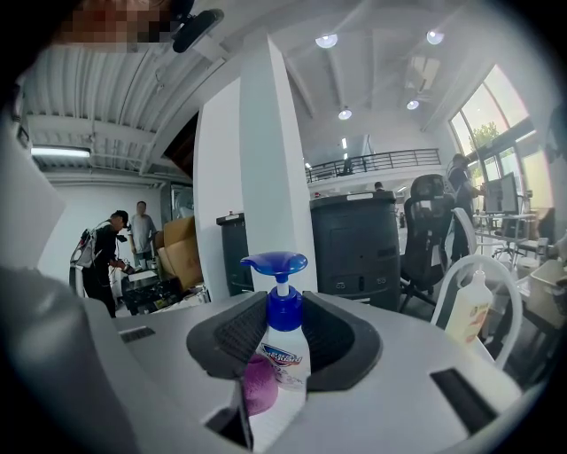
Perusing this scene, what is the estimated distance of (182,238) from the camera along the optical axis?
1101mm

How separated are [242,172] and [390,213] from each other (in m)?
0.769

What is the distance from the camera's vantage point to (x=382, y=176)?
13.498 ft

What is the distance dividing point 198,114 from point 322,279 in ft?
7.097

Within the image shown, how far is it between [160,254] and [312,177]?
5.464 meters

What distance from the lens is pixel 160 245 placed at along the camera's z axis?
108.3 cm

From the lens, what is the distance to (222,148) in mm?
1310

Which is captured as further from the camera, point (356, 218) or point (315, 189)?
point (315, 189)

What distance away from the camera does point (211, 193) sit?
46.41 inches

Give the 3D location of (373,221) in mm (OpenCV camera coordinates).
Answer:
(463, -26, 623)

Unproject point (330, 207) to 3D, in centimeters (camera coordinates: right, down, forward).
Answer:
(23.5, -9.9, 66.8)

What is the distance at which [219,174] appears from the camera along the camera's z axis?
4.167ft

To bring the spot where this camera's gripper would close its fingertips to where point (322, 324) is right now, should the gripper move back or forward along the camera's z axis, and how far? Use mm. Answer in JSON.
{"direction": "back", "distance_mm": 29}

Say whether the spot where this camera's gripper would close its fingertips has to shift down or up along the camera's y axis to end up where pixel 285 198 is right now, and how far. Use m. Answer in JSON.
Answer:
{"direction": "up", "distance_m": 0.147}

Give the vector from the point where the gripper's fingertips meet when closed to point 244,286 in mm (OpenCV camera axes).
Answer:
(-306, 418, 858)

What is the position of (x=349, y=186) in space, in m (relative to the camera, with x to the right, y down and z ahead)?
(2.341, -1.424, 4.447)

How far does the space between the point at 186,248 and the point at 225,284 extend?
0.514m

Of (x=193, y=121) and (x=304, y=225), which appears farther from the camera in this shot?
(x=193, y=121)

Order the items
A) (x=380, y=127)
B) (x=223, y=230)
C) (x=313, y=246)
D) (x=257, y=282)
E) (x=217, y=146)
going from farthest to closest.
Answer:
(x=380, y=127)
(x=217, y=146)
(x=223, y=230)
(x=313, y=246)
(x=257, y=282)

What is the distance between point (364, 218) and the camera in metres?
0.631

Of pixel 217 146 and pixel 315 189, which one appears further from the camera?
pixel 315 189

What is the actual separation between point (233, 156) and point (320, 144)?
16.077ft

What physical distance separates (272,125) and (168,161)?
9.093ft

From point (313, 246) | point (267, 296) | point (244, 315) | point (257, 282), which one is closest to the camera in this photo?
point (244, 315)

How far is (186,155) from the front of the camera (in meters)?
1.951

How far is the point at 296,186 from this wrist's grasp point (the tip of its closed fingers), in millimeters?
439

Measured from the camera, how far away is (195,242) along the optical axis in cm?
119.5
